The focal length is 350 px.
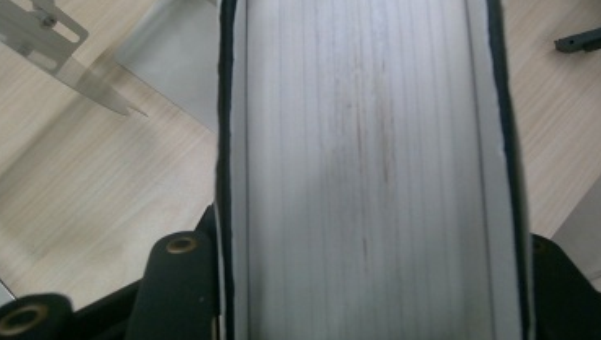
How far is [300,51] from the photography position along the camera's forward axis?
0.223ft

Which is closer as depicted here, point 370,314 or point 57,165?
point 370,314

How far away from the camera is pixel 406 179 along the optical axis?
0.064 meters

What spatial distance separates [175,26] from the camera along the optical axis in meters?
0.288

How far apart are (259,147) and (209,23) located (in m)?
0.260

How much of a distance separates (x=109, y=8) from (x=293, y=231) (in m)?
0.310

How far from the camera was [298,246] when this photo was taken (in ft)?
0.216

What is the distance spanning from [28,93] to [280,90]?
30.3cm

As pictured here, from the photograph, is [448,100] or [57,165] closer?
[448,100]

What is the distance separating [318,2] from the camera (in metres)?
0.069

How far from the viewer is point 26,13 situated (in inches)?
8.48

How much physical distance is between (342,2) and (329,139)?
0.089 feet

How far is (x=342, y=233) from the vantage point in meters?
0.065

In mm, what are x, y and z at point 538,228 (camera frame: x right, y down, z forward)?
(196, 48, 289)

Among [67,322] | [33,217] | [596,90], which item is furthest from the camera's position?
[596,90]

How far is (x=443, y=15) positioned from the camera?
65 mm

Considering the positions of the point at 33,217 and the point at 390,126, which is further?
the point at 33,217

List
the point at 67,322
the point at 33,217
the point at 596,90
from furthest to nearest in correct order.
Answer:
the point at 596,90 > the point at 33,217 > the point at 67,322

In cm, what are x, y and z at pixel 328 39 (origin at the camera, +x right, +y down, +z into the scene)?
(0.5, -2.5, 6.8)

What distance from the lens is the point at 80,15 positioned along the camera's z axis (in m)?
0.288

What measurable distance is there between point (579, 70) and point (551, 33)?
0.041 m

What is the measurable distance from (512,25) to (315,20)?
1.029 feet

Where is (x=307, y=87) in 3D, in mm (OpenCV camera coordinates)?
(1, -16, 67)
